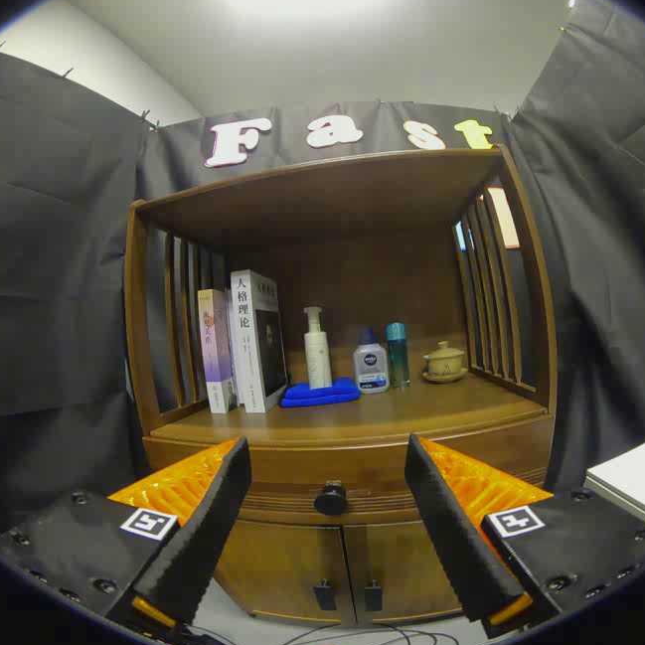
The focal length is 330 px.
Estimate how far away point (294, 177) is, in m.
0.405
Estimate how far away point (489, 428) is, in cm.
31.6
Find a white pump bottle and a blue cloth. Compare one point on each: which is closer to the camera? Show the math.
White pump bottle: at (313, 338), depth ≈ 60.7 cm
Blue cloth: at (300, 396), depth ≈ 52.5 cm
Compare the depths: 52.5 < 60.7
Answer: blue cloth
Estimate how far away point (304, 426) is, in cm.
40.4
